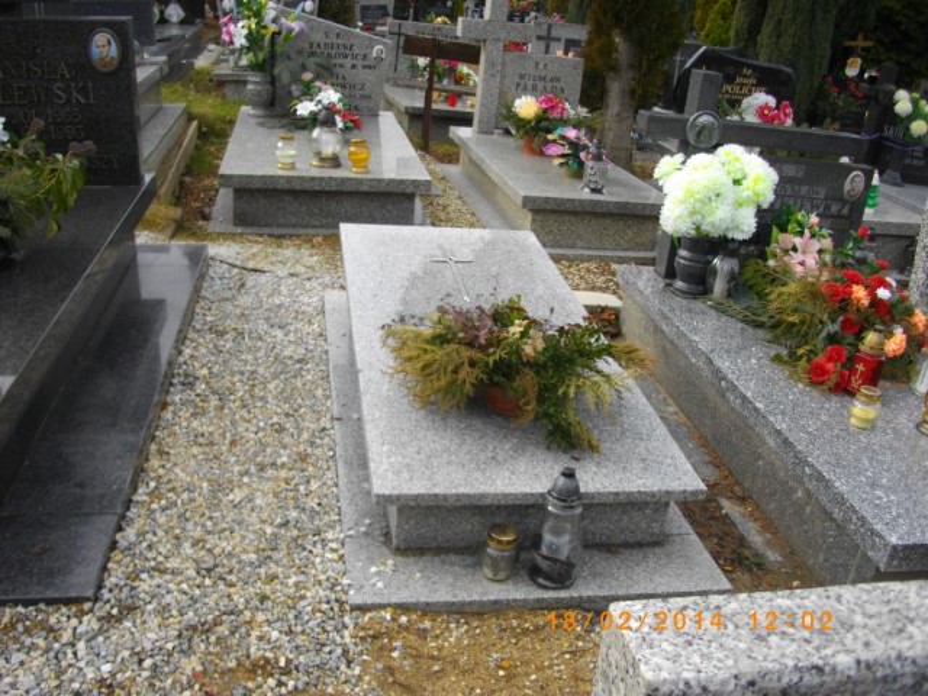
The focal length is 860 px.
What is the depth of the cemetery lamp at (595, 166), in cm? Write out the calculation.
Opposite edges: (598, 144), (592, 193)
Physical span ≈ 27.4 cm
Span in the image = √((598 - 592)² + (193 - 144)²) = 49 px
Distance = focal length × physical span / span in the image = 860 × 27.4 / 49 = 480.9 cm
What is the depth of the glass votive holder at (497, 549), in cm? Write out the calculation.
Opposite edges: (506, 524), (494, 582)
Physical span ≈ 14.0 cm
Span in the image = √((506 - 494)² + (582 - 524)²) = 59 px
Distance = focal length × physical span / span in the image = 860 × 14.0 / 59 = 204.1 cm
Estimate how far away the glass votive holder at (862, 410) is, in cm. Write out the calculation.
Opposite edges: (873, 386), (858, 429)
Physical span ≈ 12.6 cm
Span in the image = √((873 - 858)² + (429 - 386)²) = 46 px
Distance = focal length × physical span / span in the image = 860 × 12.6 / 46 = 235.6 cm
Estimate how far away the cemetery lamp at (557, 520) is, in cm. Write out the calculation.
Opposite edges: (569, 466), (550, 590)
Physical span ≈ 29.7 cm
Span in the image = √((569 - 550)² + (590 - 466)²) = 125 px
Distance = focal length × physical span / span in the image = 860 × 29.7 / 125 = 204.3 cm
